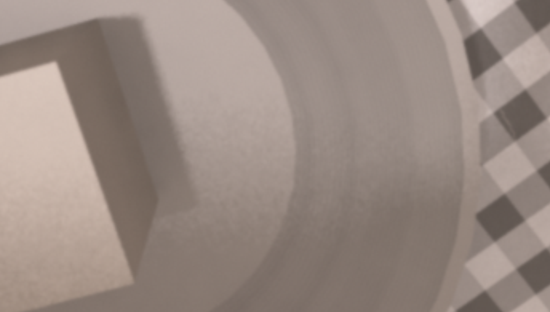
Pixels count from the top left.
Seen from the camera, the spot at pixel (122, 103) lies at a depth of 18 centimetres.
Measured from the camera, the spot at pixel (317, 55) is 18 centimetres away.
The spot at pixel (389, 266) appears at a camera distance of 18 centimetres.
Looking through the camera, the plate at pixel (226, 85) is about 19 centimetres away.
